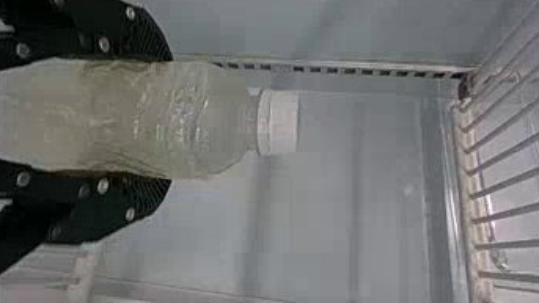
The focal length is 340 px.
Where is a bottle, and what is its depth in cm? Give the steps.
Position in the image: (167, 120)
Opposite edges: (146, 174), (148, 63)
Size in the image = sqrt((148 - 146)^2 + (174 - 63)^2) = 111 px
Actual size: about 5.0 cm
Depth = focal length * actual size / size in the image = 340 * 5.0 / 111 = 15.3 cm
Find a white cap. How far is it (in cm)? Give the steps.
Position in the image: (277, 102)
Opposite edges: (277, 91), (277, 154)
Size in the image = 154 - 91 = 63 px
Actual size: about 2.9 cm
Depth = focal length * actual size / size in the image = 340 * 2.9 / 63 = 15.7 cm
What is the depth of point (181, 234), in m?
0.28
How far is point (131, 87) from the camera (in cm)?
14.5
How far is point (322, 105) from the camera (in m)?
0.31
